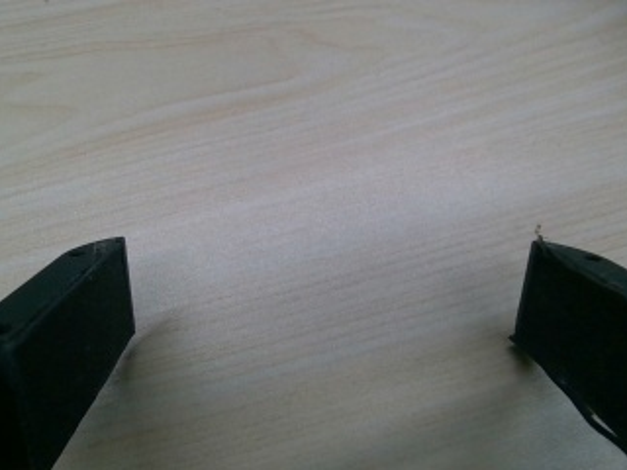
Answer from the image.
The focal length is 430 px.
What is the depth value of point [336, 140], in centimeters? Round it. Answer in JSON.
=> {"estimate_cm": 13}
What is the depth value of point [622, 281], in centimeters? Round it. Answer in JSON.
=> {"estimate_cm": 7}
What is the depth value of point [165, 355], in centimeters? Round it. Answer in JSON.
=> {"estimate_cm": 10}
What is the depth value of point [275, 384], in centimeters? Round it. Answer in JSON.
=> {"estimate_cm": 10}
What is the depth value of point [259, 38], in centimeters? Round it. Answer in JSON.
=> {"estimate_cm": 15}
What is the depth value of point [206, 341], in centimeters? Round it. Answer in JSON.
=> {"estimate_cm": 10}
